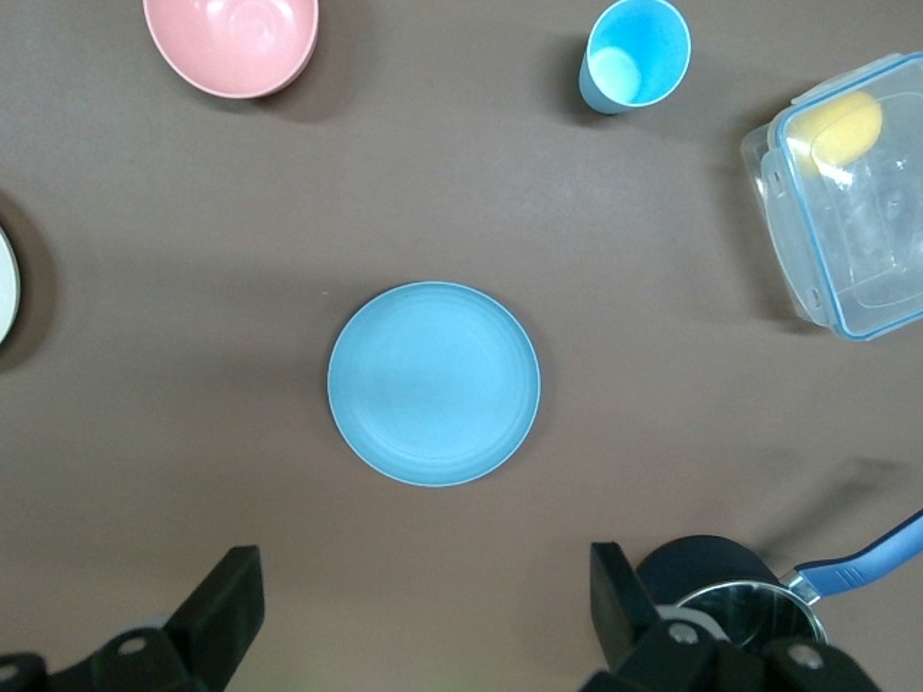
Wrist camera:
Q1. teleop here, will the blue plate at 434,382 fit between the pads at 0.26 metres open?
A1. yes

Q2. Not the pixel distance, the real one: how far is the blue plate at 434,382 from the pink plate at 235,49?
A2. ~34.3 centimetres

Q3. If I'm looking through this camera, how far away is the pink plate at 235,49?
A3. ~47.8 centimetres

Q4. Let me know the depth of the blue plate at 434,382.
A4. ~54.2 centimetres

